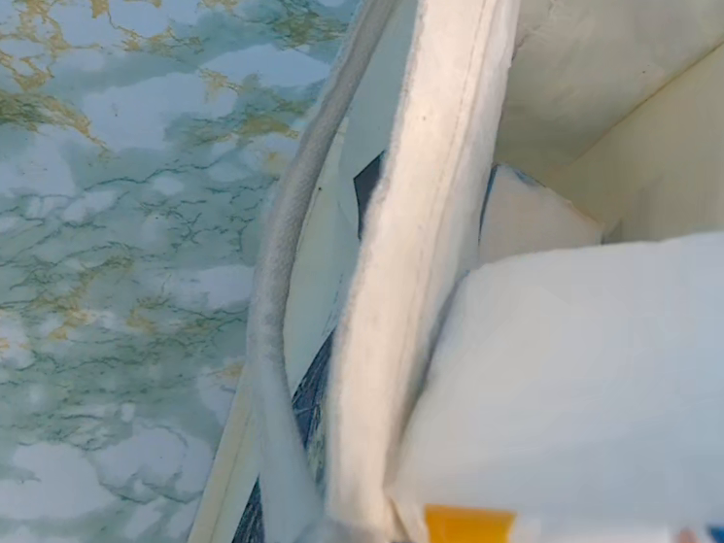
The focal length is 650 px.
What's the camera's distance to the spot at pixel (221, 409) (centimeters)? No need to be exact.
The spot at pixel (221, 409) sits about 35 centimeters away.

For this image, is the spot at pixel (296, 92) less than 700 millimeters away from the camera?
yes

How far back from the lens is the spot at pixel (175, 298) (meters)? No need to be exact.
The spot at pixel (175, 298) sits about 0.36 meters away.

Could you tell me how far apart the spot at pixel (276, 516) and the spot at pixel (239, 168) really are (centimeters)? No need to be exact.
I'd say 32 centimeters.

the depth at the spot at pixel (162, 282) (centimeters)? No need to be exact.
I'd say 36 centimeters.

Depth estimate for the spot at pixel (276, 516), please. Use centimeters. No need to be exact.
Close to 10 centimeters.

